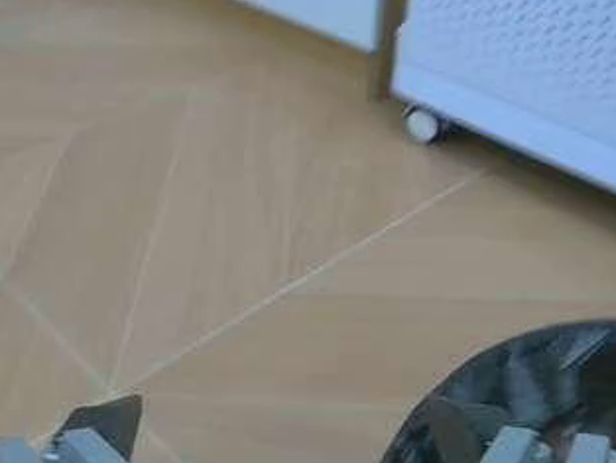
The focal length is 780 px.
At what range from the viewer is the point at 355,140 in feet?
3.201

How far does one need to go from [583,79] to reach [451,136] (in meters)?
0.233

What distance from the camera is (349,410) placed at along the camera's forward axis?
63.3 cm

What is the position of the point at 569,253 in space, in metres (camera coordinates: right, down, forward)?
(0.265, 0.022, 0.811)

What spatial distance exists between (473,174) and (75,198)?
0.460m

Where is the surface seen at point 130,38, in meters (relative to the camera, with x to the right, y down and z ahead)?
(-0.282, -0.306, 1.215)

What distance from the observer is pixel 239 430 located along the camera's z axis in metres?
0.610

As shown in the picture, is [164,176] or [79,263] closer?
[79,263]

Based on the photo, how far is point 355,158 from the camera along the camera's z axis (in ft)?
3.103

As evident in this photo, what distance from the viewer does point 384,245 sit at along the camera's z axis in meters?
0.811

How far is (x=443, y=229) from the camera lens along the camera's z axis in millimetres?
837

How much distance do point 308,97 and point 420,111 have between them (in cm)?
17.9

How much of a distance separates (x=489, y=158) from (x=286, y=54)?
1.244ft

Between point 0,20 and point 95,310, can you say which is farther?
point 0,20

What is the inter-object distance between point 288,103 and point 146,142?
0.678 ft

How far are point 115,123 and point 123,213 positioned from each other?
0.204 meters

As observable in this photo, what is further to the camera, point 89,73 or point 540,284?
point 89,73

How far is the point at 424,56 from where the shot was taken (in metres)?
0.910

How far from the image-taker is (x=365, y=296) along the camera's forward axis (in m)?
0.745

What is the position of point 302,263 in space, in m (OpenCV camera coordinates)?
(-0.007, 0.032, 0.782)

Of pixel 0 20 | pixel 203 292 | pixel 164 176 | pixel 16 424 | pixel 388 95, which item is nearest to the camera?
pixel 16 424

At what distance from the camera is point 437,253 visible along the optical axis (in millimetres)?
803

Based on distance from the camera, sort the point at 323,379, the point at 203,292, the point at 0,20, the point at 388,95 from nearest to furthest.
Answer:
the point at 323,379 < the point at 203,292 < the point at 388,95 < the point at 0,20
